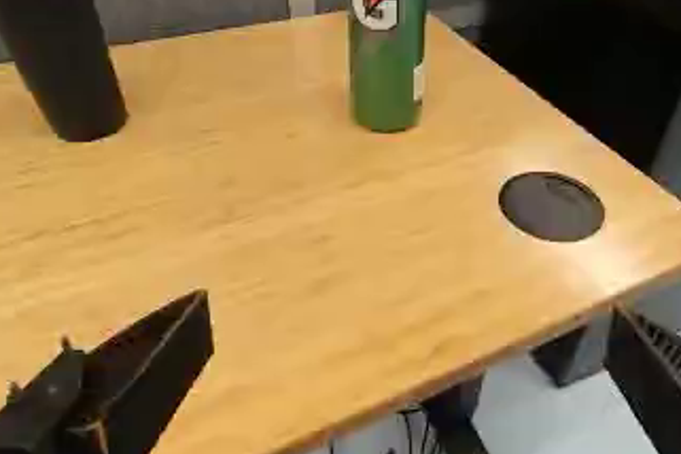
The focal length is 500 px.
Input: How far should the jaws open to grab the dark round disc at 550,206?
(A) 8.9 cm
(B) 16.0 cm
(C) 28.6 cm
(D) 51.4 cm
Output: A
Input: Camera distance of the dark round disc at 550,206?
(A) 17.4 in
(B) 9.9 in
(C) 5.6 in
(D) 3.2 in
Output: A
